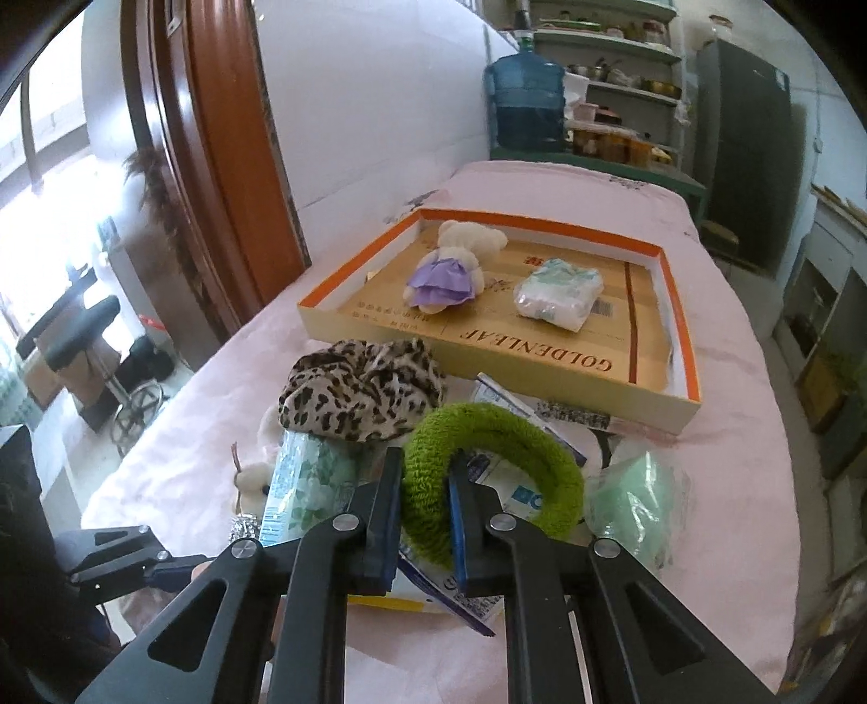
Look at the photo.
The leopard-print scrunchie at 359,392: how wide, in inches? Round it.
3

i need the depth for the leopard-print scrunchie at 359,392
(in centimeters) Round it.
14

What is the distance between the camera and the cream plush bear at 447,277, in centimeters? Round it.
26

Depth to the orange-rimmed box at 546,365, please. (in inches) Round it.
7

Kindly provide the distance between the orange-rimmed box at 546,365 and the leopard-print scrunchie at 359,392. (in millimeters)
105

